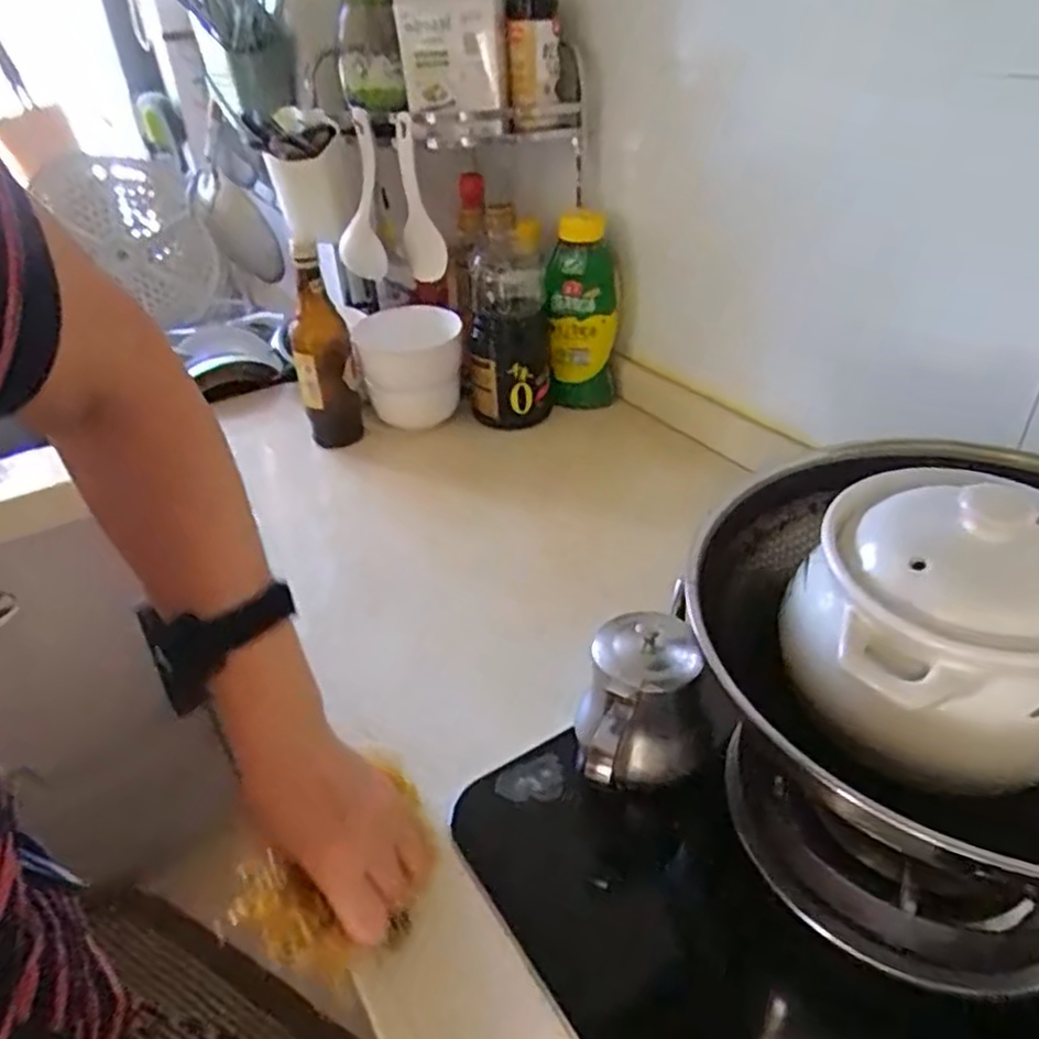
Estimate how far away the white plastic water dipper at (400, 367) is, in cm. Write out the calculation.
Opposite edges: (412, 304), (412, 431)
Actual size ≈ 16.7 cm
Size in the image = 431 - 304 = 127 px
Focal length ≈ 750 px
Distance = focal length · actual size / size in the image = 750 · 16.7 / 127 = 98.6 cm
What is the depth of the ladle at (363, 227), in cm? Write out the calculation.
Opposite edges: (351, 107), (370, 281)
Actual size ≈ 20.9 cm
Size in the image = √((370 - 351)² + (281 - 107)²) = 175 px
Distance = focal length · actual size / size in the image = 750 · 20.9 / 175 = 89.6 cm
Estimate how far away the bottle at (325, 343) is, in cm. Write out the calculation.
Opposite edges: (298, 239), (342, 447)
Actual size ≈ 25.1 cm
Size in the image = √((342 - 298)² + (447 - 239)²) = 213 px
Distance = focal length · actual size / size in the image = 750 · 25.1 / 213 = 88.4 cm
